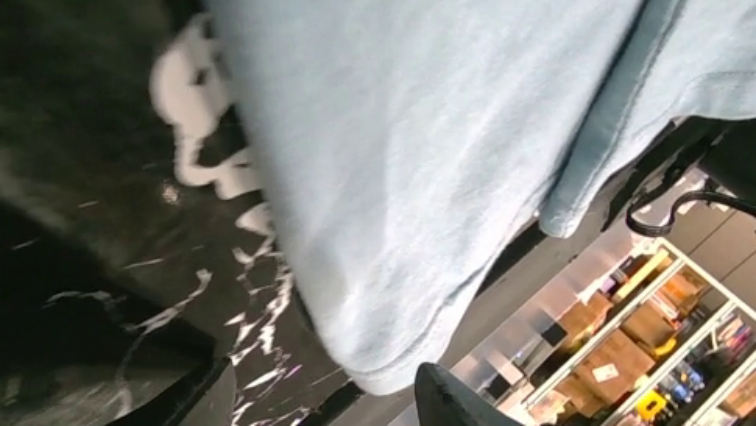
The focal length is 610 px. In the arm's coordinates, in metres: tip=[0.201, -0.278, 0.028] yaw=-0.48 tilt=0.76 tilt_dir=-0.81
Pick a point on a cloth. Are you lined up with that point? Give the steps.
Cloth: pixel (424, 61)
Going straight down, the gripper lands at: (273, 321)
Offset right in the image ≈ 0.033 m
Offset up in the image ≈ 0.068 m
Image right, in the arm's axes = (cos(yaw), sin(yaw)) = (cos(-0.48), sin(-0.48)) = (0.887, -0.462)
Image up, in the arm's axes = (-sin(yaw), cos(yaw)) = (0.462, 0.887)
Move = offset right * image right + offset up * image up = 0.033 * (0.887, -0.462) + 0.068 * (0.462, 0.887) = (0.061, 0.045) m
New position = tip + move = (0.201, -0.278) + (0.061, 0.045) = (0.262, -0.233) m
Length of the move = sqrt(0.061^2 + 0.045^2) = 0.076 m
Lined up (within 0.02 m)? 0.076 >= 0.02, so no
